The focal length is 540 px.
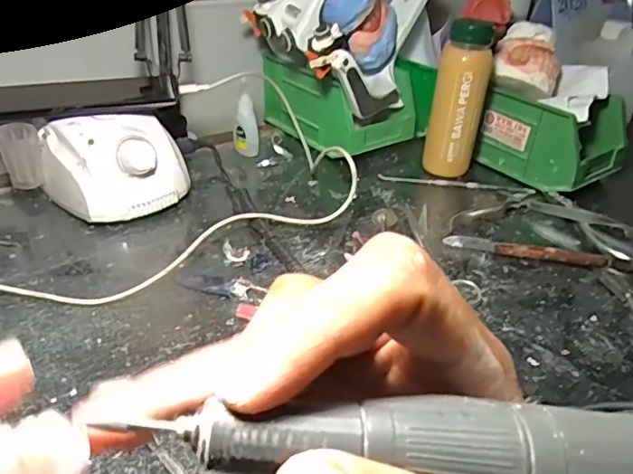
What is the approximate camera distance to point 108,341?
0.350 metres

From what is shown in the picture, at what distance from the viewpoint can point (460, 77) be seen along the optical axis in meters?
0.513

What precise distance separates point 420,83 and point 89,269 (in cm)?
41.6

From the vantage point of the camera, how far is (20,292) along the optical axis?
1.242 feet

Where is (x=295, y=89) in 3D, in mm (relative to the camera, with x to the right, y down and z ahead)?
(-24, -169, 612)

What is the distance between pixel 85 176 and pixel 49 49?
203mm

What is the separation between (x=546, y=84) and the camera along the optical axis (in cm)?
54.6

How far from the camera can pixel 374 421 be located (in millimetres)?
118

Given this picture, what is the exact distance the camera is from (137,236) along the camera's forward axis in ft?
1.492

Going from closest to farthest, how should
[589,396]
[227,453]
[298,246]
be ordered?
[227,453]
[589,396]
[298,246]

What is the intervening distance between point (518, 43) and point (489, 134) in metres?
0.096

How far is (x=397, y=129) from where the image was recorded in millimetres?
605

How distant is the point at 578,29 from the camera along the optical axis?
86.7 centimetres

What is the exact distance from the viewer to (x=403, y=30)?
597mm

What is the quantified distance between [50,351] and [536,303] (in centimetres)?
34.2

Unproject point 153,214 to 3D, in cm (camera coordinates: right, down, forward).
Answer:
(-14.7, -2.0, 48.2)

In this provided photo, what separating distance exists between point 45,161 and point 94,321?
0.579 feet

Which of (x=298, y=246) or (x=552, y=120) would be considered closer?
(x=298, y=246)

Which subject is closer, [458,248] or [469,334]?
[469,334]

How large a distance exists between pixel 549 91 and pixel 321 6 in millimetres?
249

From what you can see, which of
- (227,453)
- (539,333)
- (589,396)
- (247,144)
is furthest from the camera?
(247,144)

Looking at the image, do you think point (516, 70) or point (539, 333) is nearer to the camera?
point (539, 333)

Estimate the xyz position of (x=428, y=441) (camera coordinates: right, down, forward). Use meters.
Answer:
(0.024, 0.045, 0.117)
